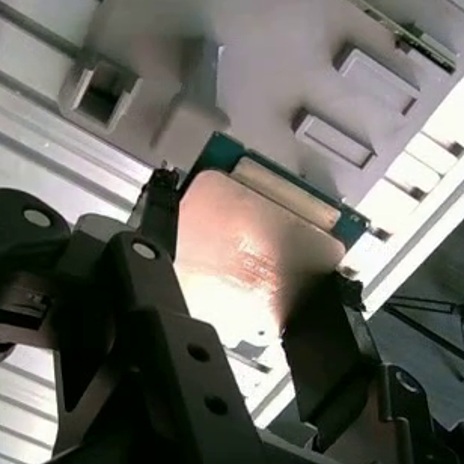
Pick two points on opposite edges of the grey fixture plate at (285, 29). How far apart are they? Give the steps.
Physical span ≈ 22.9 cm
Edge pixels: (98, 11), (456, 82)
Span in the image = √((456 − 98)² + (82 − 11)²) = 365 px
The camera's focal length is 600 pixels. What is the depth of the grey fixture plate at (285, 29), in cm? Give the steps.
Distance from the camera = focal length × physical span / span in the image = 600 × 22.9 / 365 = 37.6 cm
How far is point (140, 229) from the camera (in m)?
0.122
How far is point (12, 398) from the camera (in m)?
0.565
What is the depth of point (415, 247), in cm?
45.9
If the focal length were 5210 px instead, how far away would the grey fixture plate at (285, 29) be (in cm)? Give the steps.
Distance from the camera = focal length × physical span / span in the image = 5210 × 22.9 / 365 = 326.9 cm
